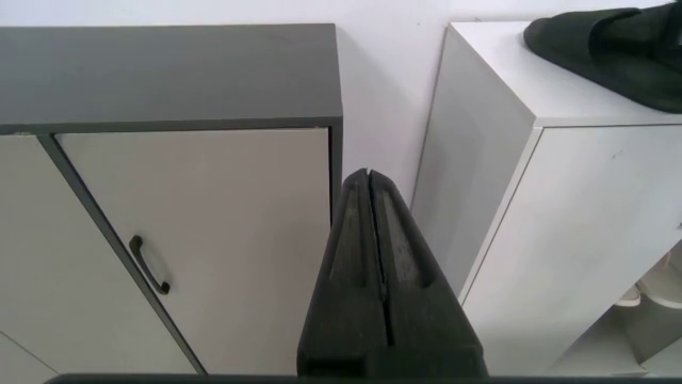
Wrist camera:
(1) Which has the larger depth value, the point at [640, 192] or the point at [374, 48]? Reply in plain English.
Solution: I'd go with the point at [374, 48].
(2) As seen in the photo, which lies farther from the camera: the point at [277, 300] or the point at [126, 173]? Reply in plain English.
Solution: The point at [277, 300] is the more distant one.
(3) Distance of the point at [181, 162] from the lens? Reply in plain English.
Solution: Roughly 31.5 centimeters from the viewpoint.
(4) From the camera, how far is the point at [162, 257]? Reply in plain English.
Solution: Estimated at 39.4 centimeters.
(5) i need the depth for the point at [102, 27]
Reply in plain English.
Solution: 45.1 centimeters or so.
